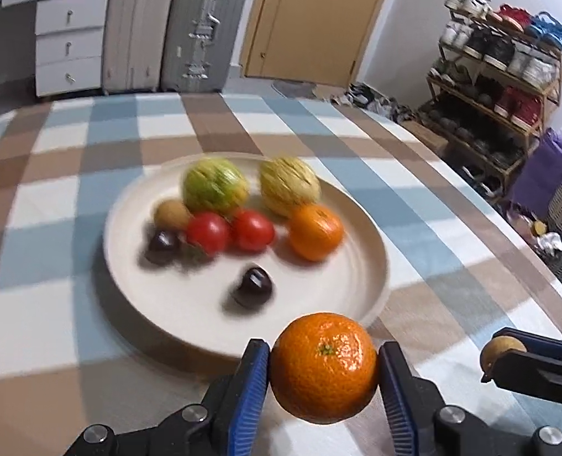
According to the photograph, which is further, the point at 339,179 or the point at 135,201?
the point at 339,179

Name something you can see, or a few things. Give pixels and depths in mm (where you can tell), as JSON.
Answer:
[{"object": "shoe rack", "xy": [498, 97], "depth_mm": 1390}, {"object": "checked tablecloth", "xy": [29, 224]}, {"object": "plate", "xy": [185, 306], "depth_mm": 203}]

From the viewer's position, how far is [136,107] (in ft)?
1.404

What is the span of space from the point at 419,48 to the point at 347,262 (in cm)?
249.2

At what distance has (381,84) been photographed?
8.293ft

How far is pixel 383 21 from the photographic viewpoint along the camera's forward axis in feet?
7.763

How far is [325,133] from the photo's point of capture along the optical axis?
47.5 cm

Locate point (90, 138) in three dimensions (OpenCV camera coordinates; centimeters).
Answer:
(-22.5, -10.8, 34.4)

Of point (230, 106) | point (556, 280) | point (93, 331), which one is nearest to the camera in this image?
point (93, 331)

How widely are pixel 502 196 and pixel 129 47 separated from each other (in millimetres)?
2021

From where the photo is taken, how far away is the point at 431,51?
2.021 metres

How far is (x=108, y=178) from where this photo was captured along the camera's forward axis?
0.294 m

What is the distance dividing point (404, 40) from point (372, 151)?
7.767ft

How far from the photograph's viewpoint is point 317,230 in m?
0.241

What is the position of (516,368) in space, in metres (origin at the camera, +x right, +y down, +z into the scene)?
(0.112, 0.066, 0.124)

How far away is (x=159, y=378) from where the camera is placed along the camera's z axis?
0.545 feet

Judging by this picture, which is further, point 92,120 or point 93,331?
point 92,120

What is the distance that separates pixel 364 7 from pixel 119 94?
1947mm
